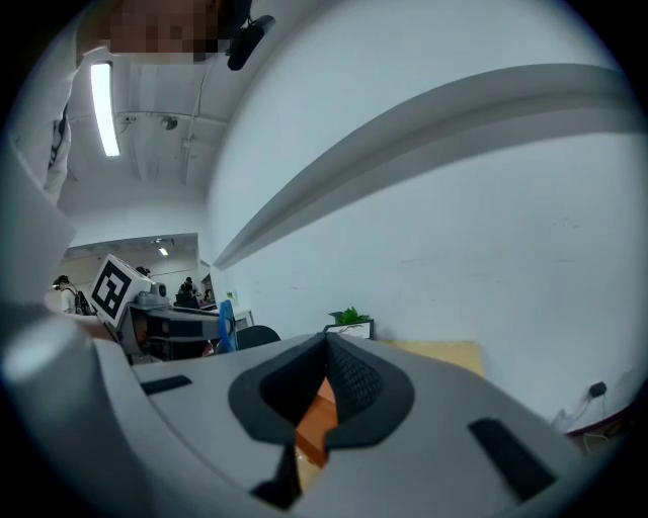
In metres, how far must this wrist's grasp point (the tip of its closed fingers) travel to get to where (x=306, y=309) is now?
0.86

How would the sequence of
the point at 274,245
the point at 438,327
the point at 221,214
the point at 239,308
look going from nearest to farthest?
the point at 438,327, the point at 274,245, the point at 221,214, the point at 239,308

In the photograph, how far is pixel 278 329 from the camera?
1217mm

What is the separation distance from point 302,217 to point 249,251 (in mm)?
858

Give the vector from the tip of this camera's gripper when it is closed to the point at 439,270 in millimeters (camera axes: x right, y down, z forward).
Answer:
(386, -15, 328)

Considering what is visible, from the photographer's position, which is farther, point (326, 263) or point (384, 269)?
point (326, 263)

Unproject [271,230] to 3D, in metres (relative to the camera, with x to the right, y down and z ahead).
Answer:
(-0.388, -0.212, 1.074)

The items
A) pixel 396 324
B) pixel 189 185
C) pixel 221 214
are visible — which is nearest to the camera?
pixel 396 324

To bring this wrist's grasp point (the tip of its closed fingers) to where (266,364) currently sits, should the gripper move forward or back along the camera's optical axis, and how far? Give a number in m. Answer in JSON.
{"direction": "back", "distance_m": 0.047}

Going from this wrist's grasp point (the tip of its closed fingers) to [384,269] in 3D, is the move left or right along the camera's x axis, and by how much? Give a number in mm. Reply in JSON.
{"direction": "right", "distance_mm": 236}

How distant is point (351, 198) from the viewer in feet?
2.03

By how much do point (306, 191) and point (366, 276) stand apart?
522 millimetres

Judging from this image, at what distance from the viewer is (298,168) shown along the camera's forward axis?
58.8 centimetres

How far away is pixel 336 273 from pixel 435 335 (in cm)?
49.0

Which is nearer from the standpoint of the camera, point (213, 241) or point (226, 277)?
point (213, 241)

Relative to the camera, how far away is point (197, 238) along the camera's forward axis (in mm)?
2286

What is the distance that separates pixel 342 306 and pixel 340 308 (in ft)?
0.06

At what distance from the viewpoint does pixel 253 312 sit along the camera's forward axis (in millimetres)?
1577

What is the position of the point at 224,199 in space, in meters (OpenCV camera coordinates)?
(-1.078, -0.637, 1.408)

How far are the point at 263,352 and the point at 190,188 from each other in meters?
3.62

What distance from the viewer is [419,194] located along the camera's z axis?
445 millimetres

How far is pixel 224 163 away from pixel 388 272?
2.02 metres

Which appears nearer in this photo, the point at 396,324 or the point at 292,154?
the point at 396,324

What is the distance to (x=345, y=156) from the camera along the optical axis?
526 millimetres

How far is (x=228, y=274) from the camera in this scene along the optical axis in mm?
2136

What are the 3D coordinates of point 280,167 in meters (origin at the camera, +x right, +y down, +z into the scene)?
(-0.215, -0.450, 0.669)

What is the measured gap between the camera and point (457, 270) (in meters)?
0.40
